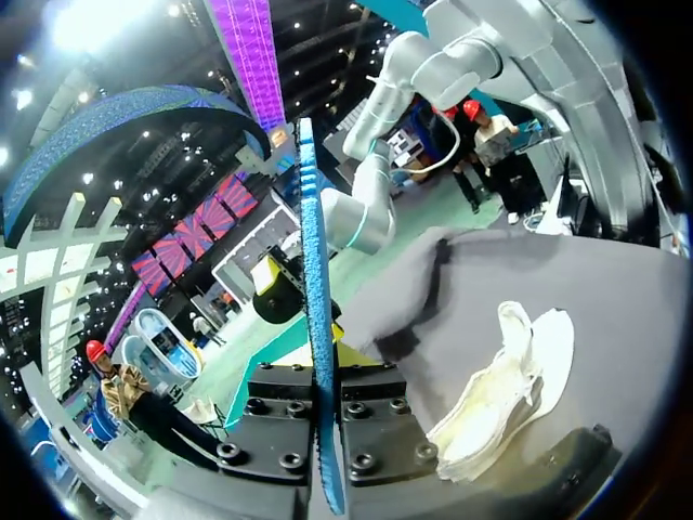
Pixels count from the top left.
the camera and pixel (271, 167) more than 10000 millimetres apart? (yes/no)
No.
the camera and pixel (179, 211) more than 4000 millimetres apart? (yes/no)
Yes.
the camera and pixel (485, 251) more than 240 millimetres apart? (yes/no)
Yes.
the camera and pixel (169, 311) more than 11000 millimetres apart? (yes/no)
No.
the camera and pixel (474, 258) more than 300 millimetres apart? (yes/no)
Yes.
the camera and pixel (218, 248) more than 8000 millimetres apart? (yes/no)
No.
